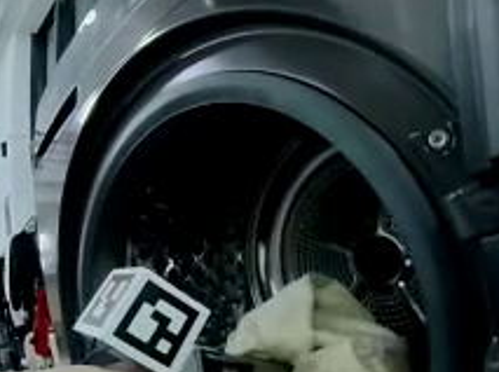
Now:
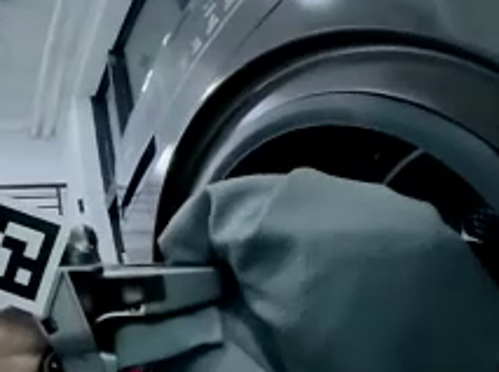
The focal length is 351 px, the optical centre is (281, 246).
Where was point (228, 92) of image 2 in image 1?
[156, 52]
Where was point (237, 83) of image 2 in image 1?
[167, 44]
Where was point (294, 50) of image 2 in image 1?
[228, 20]
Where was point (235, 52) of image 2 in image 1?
[170, 12]
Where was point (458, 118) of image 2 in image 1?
[370, 117]
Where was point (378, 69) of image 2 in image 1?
[305, 54]
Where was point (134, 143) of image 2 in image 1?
[58, 90]
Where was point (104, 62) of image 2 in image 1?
out of view
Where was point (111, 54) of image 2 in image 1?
out of view
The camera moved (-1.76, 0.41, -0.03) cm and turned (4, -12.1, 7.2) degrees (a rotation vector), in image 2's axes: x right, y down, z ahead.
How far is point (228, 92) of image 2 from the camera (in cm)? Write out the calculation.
Match in image 1: (156, 52)
Lens distortion: too large to triangulate
Depth ~ 28.2 cm
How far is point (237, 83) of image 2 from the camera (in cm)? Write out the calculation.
Match in image 1: (167, 44)
Lens distortion: too large to triangulate
Depth ~ 27.3 cm
